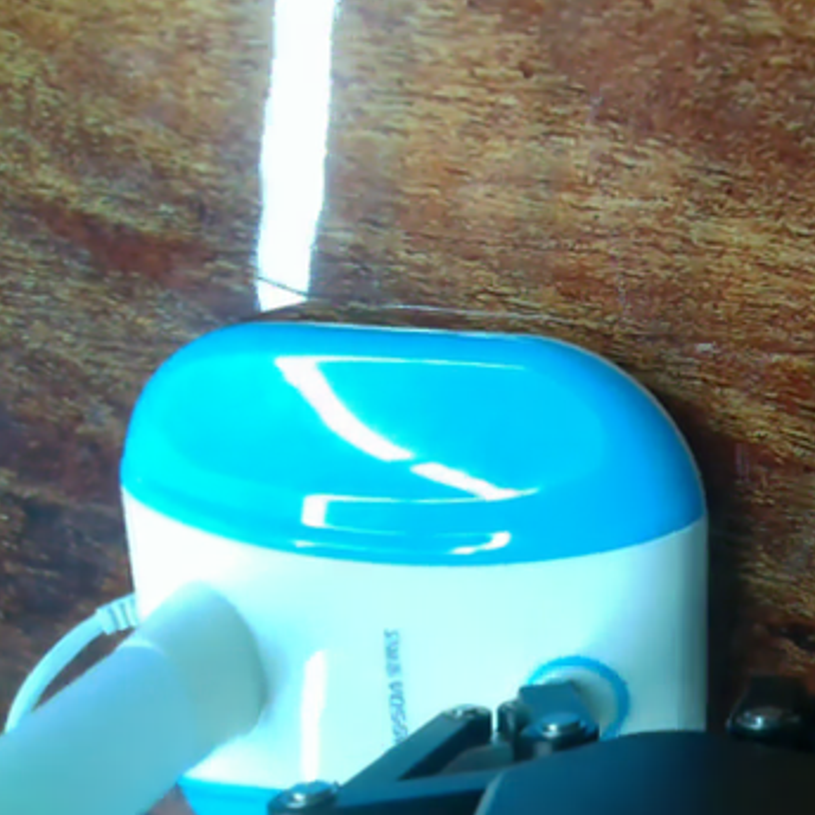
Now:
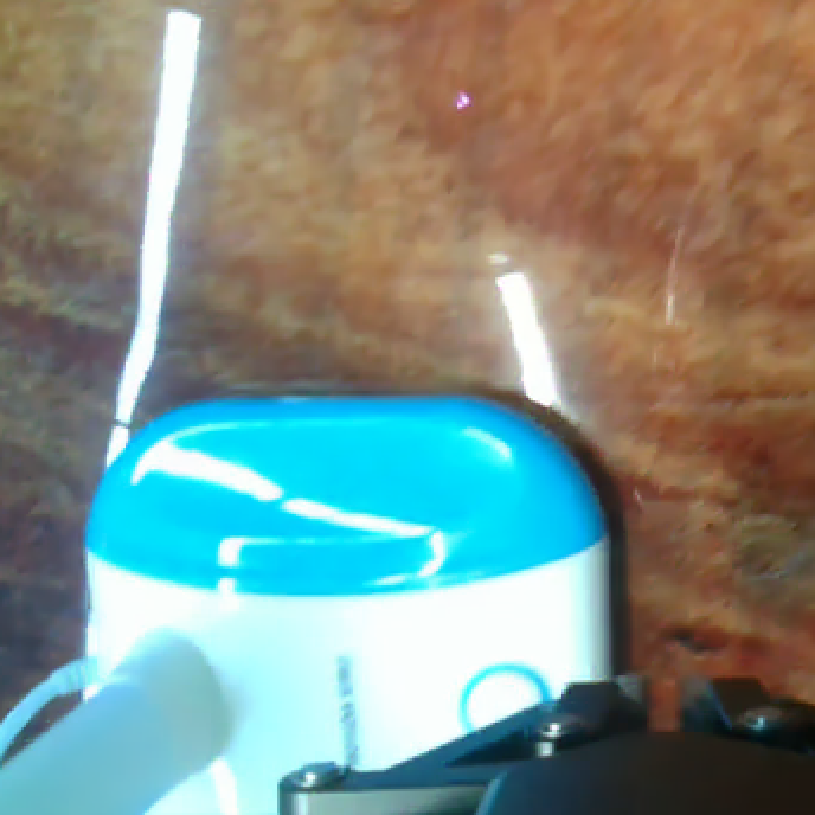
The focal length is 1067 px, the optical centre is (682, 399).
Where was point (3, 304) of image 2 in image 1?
[33, 198]
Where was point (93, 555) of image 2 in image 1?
[128, 491]
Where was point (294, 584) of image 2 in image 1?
[339, 547]
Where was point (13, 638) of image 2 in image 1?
[65, 563]
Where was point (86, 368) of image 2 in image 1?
[123, 276]
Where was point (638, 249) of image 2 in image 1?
[761, 158]
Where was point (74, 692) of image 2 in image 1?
[119, 632]
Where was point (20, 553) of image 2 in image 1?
[68, 475]
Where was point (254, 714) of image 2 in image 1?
[298, 686]
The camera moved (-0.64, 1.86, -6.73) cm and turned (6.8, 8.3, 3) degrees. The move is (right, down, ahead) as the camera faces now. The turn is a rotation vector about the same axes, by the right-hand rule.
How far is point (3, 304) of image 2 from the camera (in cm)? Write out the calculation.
Same point in image 1: (33, 198)
Lens distortion: small
Without the rotation = (33, 198) rotated by (-6.8, -8.3, -3) degrees = (-197, 354)
Shift in x = -197 - 3 = -200 px
Pixels from centre = -197 - 682 = -879 px
Depth = (focal length · move right - pixels from centre · move ahead) / shift = (1067 · (-0.64) - (-879) · (-6.73)) / (-200) = (-682.88 - 5915.67) / (-200) = -6598.55 / (-200) = 33.0 cm
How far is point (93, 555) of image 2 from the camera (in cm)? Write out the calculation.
Same point in image 1: (128, 491)
Lens distortion: small
Without the rotation = (128, 491) rotated by (-6.8, -8.3, -3) degrees = (-90, 673)
Shift in x = -90 - 93 = -183 px
Pixels from centre = -90 - 682 = -772 px
Depth = (focal length · move right - pixels from centre · move ahead) / shift = (1067 · (-0.64) - (-772) · (-6.73)) / (-183) = (-682.88 - 5195.56) / (-183) = -5878.44 / (-183) = 32.1 cm
